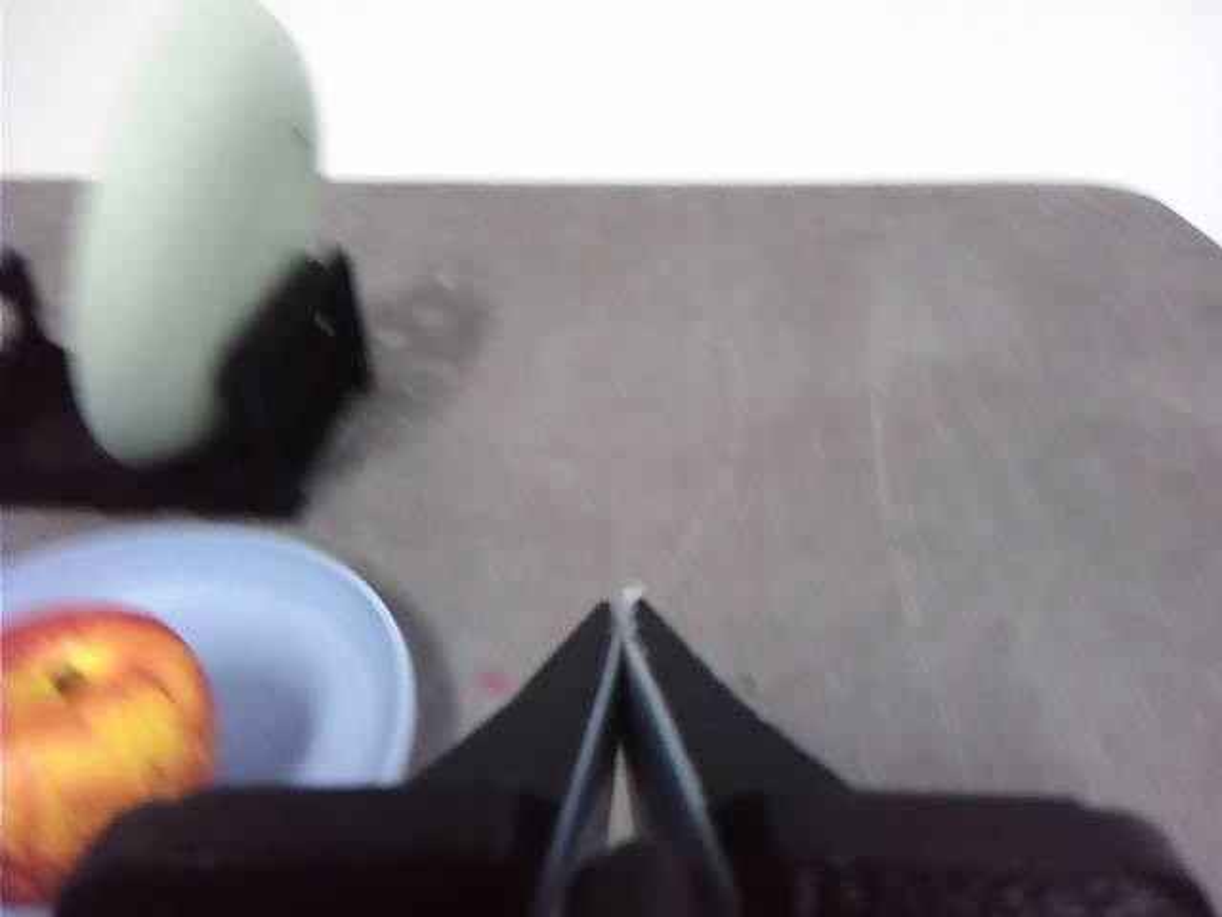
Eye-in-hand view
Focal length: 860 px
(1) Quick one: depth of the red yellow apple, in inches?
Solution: 8.4
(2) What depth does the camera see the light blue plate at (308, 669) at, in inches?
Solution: 12.0
